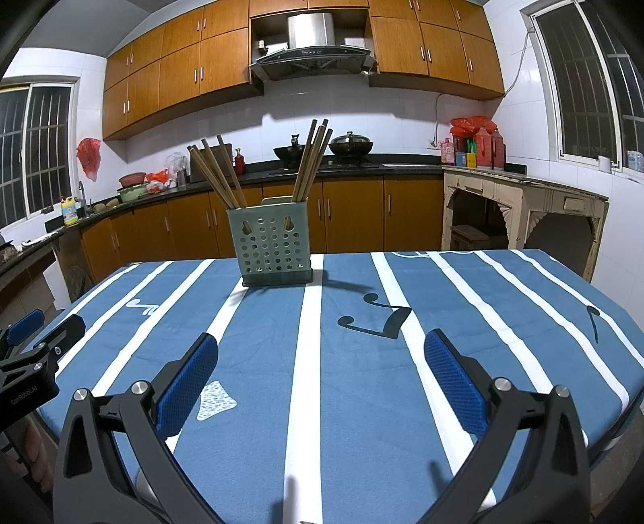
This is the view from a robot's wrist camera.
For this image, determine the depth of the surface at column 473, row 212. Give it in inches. 57.7
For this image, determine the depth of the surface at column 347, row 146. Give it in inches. 62.6
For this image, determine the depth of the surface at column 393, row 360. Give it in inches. 10.1
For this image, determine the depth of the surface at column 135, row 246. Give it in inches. 64.1
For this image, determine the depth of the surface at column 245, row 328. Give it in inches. 13.0
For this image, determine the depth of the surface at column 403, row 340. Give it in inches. 11.3
